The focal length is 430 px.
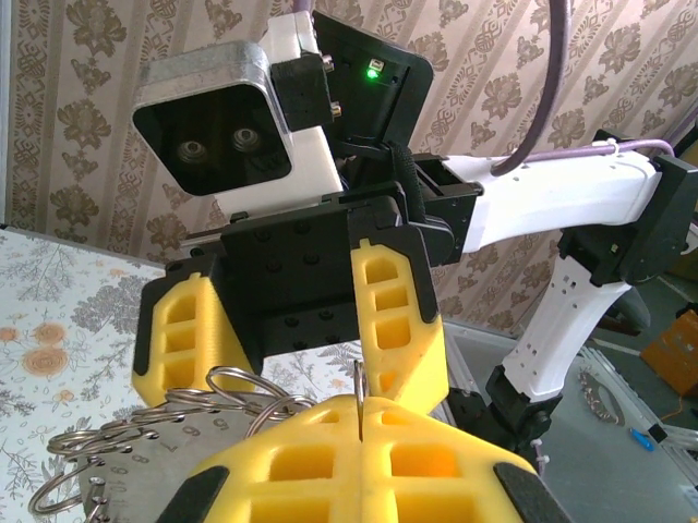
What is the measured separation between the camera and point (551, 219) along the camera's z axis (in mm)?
332

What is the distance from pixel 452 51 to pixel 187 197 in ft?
1.527

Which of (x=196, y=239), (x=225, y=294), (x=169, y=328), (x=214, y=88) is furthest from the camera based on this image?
(x=196, y=239)

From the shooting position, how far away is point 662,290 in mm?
3664

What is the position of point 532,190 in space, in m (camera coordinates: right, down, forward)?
(0.132, -0.053, 0.310)

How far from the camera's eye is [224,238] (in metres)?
0.165

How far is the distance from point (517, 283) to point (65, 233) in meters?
0.844

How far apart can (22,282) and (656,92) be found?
0.990 m

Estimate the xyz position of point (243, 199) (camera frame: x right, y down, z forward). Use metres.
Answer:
(-0.045, -0.026, 0.175)

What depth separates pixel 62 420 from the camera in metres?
0.415

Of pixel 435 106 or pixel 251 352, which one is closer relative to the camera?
pixel 251 352

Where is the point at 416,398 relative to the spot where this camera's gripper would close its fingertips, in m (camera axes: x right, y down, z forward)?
(0.017, 0.005, 0.029)

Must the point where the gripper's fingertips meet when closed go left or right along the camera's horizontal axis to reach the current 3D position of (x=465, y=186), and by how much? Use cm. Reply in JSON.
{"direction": "right", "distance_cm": 7.4}

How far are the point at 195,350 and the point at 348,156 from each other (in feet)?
0.436

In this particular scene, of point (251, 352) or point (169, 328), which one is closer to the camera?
point (169, 328)

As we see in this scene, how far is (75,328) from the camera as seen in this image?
0.506 metres

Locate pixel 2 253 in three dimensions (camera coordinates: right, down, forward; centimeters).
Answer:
(-46.1, -1.2, 55.3)

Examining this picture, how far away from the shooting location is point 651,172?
0.340 meters

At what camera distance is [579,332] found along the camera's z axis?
473 mm

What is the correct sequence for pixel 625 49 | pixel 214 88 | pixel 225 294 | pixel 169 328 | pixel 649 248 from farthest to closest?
pixel 625 49
pixel 649 248
pixel 225 294
pixel 169 328
pixel 214 88

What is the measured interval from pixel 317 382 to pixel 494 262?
0.450 metres

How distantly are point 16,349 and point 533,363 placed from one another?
23.19 inches

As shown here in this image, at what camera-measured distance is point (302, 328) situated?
7.54 inches

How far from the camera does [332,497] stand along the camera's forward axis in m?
0.057

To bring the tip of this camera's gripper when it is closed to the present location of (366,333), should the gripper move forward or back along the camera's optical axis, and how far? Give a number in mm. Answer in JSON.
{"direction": "forward", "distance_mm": 36}

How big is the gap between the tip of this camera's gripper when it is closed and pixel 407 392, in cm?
2.9

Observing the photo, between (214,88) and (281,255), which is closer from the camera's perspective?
(214,88)
